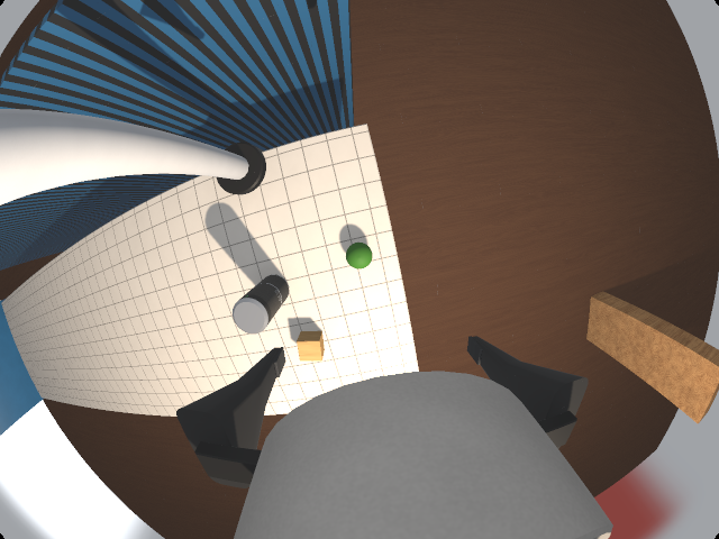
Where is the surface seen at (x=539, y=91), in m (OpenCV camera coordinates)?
(0.944, -0.932, 1.023)

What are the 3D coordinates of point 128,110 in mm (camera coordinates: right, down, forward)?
(-411, -283, 313)

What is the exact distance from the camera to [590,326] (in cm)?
130.7

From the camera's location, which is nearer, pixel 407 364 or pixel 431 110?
pixel 407 364

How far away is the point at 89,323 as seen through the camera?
49.9 cm

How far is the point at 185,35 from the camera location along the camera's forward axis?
21.7 cm

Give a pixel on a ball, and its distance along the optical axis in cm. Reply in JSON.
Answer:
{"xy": [358, 255], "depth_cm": 42.1}

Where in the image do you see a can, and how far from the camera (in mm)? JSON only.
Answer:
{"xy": [261, 304], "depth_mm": 346}

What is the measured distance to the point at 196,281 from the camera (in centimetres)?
47.3

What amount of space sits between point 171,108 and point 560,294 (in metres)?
1.802

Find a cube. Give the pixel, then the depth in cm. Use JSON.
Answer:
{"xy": [310, 346], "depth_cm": 45.9}

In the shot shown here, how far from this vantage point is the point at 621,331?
3.334 ft

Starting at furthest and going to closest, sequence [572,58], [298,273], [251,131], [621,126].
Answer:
1. [621,126]
2. [572,58]
3. [251,131]
4. [298,273]

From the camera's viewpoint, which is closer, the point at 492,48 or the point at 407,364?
the point at 407,364

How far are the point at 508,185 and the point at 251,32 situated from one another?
4.043 feet

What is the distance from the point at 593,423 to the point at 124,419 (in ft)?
13.591

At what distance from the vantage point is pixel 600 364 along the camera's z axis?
55.80 inches

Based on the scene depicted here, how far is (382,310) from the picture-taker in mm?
488

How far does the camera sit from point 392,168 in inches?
44.65

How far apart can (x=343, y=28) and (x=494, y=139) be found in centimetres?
104.7
